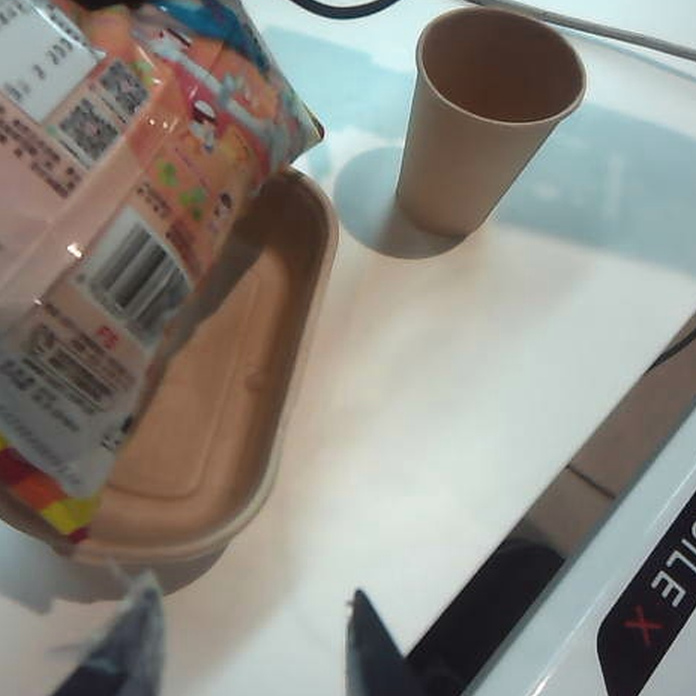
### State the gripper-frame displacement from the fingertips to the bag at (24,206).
Left by 6.0 centimeters / up by 3.0 centimeters / forward by 8.8 centimeters.

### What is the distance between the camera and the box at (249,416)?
30.4 centimeters.

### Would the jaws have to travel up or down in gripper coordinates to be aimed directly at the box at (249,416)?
Down.

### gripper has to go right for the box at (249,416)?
No.

